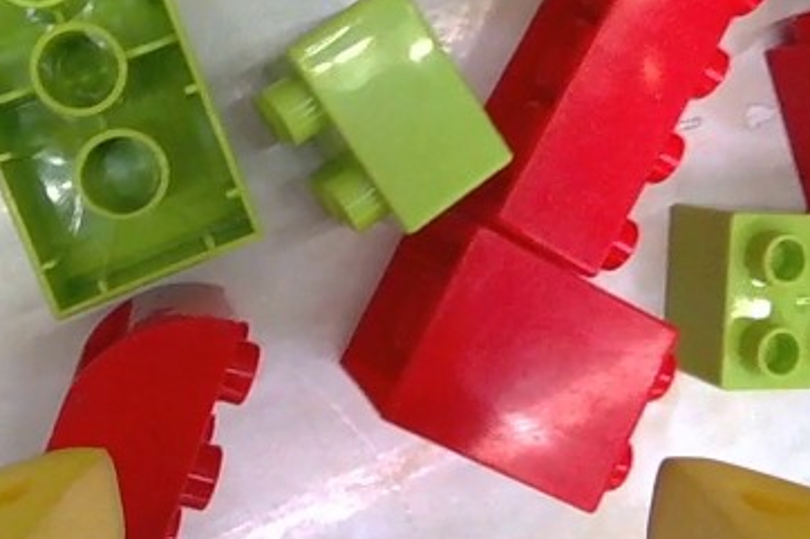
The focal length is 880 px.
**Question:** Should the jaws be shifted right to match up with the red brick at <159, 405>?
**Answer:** no

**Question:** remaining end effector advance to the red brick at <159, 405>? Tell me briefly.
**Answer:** Looks like 2.3 centimeters.

